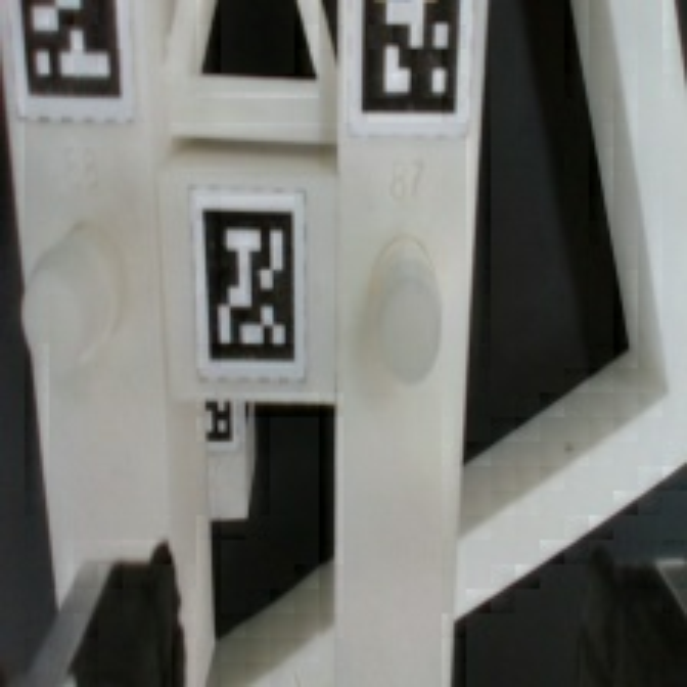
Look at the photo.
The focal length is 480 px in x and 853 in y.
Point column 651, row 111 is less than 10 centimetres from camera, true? No.
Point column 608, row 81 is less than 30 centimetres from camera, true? Yes.
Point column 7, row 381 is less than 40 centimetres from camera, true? Yes.
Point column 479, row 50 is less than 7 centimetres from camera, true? No.
